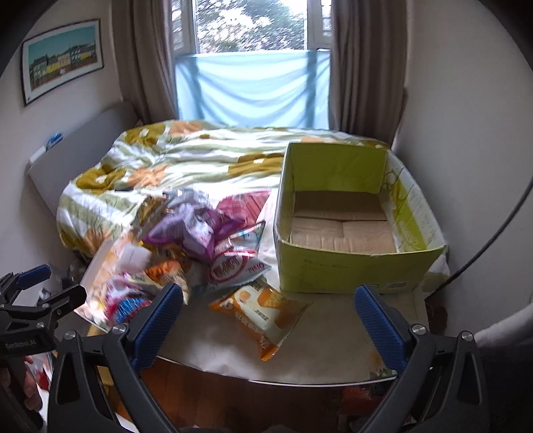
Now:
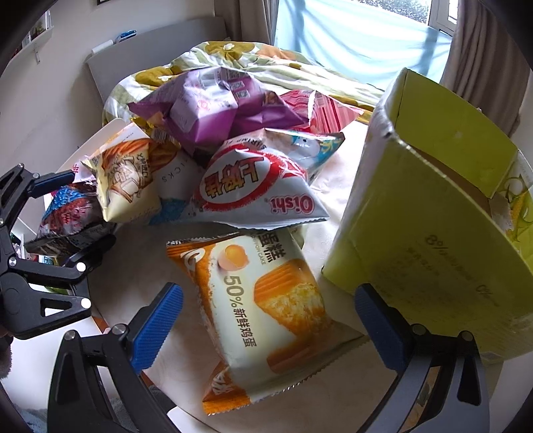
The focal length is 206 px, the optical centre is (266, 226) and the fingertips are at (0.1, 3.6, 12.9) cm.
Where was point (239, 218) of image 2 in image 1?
[237, 281]
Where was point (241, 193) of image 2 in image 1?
[234, 271]
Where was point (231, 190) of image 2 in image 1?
[229, 271]
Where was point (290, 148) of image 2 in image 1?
[244, 242]
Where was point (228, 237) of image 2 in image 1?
[236, 289]
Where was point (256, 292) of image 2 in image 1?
[259, 302]
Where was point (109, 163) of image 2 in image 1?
[161, 278]
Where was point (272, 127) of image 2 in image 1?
[231, 233]
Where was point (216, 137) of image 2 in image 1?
[212, 250]
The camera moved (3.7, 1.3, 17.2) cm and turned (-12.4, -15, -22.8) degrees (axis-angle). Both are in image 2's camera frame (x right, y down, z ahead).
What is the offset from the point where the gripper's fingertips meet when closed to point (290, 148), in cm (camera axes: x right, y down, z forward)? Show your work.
Match in image 1: (244, 242)
Lens distortion: too large to triangulate
Estimated depth ≈ 12.3 cm
Right of the camera ≈ 1.6 cm
Down from the camera ≈ -4.9 cm
From the fingertips = (right, down, depth) - fingertips = (1.6, -4.9, 12.3) - (0.1, 3.6, 12.9) = (1.5, -8.5, -0.6) cm
Between the fingers? no
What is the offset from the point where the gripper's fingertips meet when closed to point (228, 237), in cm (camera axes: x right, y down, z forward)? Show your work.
Match in image 1: (236, 289)
Lens distortion: too large to triangulate
Estimated depth ≈ 11.7 cm
Right of the camera = (x - centre x) × depth / focal length = (228 - 266) × 11.7 / 206 = -2.2 cm
Down from the camera = (y - centre y) × depth / focal length = (237 - 226) × 11.7 / 206 = 0.6 cm
From the fingertips = (right, down, depth) - fingertips = (-2.2, 0.6, 11.7) - (0.1, 3.6, 12.9) = (-2.3, -3.0, -1.2) cm
Between the fingers? no
